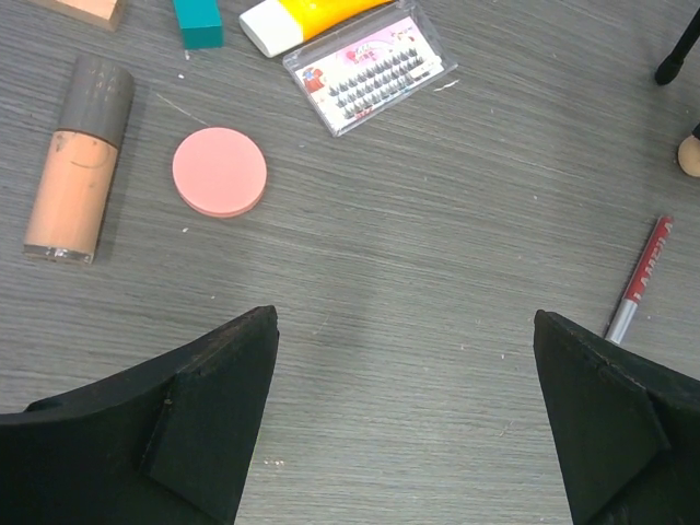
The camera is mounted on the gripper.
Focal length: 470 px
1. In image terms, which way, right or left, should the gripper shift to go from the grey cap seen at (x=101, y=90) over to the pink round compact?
right
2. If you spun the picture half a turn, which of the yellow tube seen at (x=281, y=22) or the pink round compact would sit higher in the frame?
the pink round compact
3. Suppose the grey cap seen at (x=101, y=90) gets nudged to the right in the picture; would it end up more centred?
yes
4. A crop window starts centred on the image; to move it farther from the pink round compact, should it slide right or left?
right
